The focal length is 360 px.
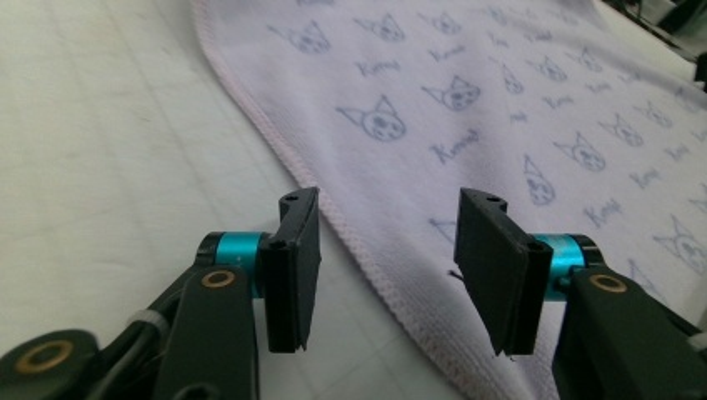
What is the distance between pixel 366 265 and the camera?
97mm

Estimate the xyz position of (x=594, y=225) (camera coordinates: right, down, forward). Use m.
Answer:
(0.111, 0.012, 0.164)

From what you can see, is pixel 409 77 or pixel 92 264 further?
pixel 409 77

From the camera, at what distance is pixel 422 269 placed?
0.331ft

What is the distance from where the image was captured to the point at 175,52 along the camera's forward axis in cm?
14.7

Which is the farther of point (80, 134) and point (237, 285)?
point (80, 134)

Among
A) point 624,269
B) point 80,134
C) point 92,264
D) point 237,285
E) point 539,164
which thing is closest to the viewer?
point 237,285

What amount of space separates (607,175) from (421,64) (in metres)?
0.119

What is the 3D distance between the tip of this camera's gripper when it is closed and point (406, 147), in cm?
5.2

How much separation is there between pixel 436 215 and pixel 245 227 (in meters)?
0.063

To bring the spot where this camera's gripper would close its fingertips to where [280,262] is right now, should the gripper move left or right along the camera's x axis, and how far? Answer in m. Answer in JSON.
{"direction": "left", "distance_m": 0.024}

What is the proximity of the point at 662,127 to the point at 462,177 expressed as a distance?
209 millimetres

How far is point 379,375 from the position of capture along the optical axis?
0.315 ft

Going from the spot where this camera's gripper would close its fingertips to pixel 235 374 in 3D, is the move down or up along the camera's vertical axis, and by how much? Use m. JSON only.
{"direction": "down", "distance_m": 0.016}

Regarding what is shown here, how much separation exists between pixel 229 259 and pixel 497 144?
145 millimetres

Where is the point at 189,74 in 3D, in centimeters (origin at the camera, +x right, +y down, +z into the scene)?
(-6.5, -4.9, 14.2)

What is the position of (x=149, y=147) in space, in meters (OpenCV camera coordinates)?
(-0.066, -0.017, 0.117)

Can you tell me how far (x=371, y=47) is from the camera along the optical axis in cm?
19.2

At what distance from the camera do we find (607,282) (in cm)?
6.9

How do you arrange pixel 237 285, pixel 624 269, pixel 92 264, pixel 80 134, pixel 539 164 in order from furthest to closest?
pixel 539 164, pixel 624 269, pixel 80 134, pixel 92 264, pixel 237 285

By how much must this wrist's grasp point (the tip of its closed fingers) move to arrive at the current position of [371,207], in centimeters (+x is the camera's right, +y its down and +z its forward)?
(-0.5, -0.4, 0.3)

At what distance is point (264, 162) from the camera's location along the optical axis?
0.127 meters

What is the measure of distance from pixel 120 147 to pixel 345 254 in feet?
0.261

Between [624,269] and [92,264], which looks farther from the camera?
[624,269]

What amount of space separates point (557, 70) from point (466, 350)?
9.84 inches

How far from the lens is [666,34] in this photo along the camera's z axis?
2.541 meters

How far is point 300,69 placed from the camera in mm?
163
